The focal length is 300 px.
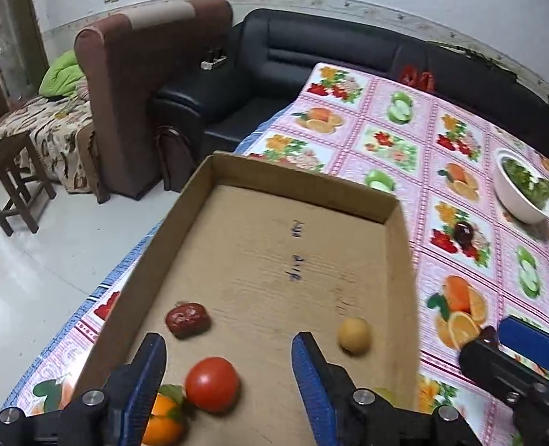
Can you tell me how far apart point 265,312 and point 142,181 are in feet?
4.556

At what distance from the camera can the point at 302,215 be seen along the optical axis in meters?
0.305

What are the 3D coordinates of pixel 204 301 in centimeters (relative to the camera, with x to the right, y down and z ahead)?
(-5.4, 6.1, 22.3)

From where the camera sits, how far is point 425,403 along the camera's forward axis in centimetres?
18.4

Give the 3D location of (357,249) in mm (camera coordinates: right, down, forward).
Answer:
(81, 24, 284)

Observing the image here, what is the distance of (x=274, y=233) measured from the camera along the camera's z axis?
11.15 inches

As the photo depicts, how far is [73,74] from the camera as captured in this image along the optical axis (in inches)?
64.94

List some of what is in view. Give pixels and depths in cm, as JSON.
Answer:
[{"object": "black leather sofa", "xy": [365, 60], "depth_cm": 126.7}, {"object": "fruit-print tablecloth", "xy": [413, 137], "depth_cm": 46.0}, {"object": "small wooden stool", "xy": [9, 186], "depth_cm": 104.6}, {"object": "brown armchair", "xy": [146, 89], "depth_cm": 116.8}]

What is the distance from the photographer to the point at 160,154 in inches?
54.61

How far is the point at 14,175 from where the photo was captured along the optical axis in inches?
49.70

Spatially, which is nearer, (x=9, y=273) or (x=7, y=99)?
(x=9, y=273)

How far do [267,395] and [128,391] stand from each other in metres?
0.134

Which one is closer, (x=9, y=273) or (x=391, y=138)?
(x=391, y=138)

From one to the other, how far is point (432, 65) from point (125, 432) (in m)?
1.592

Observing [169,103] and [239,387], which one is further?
[169,103]

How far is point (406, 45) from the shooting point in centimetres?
118.8

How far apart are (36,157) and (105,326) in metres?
1.720

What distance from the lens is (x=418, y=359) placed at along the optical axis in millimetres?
174
